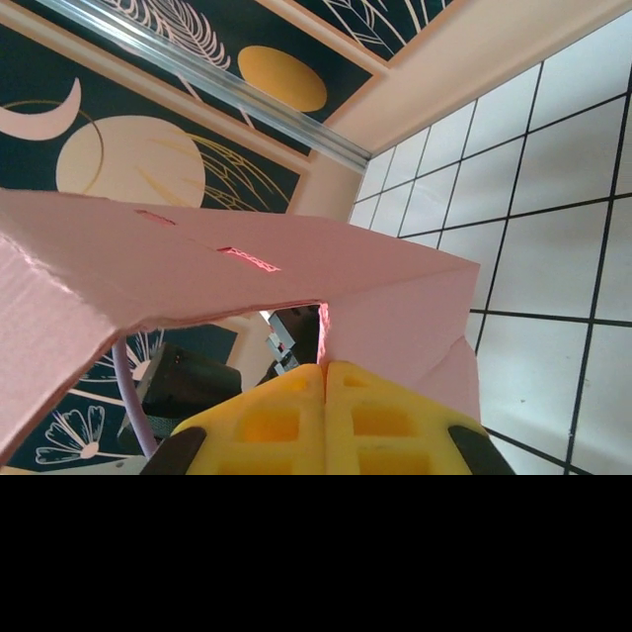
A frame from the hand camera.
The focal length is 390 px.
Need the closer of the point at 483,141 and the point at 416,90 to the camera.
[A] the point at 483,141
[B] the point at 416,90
A
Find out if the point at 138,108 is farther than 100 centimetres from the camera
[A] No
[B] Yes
A
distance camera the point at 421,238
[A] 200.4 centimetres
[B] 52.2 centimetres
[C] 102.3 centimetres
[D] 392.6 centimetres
B
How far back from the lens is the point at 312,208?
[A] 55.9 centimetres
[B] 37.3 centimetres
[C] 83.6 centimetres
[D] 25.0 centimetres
C
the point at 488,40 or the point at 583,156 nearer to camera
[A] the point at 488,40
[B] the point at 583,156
B
